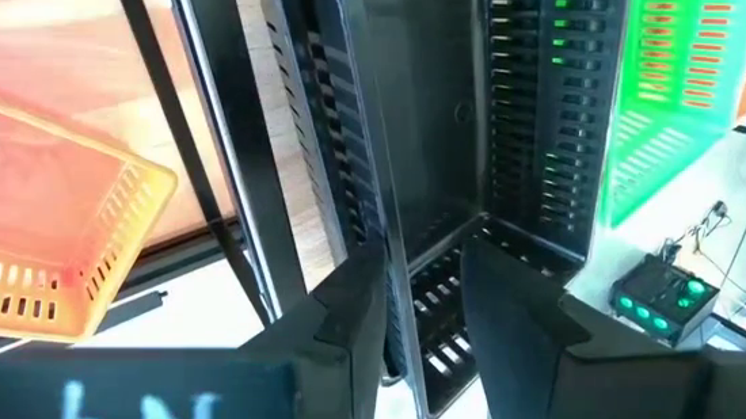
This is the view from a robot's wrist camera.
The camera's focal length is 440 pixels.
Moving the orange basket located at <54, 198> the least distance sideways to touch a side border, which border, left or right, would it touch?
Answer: left
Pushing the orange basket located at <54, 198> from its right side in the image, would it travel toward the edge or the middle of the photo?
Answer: the edge
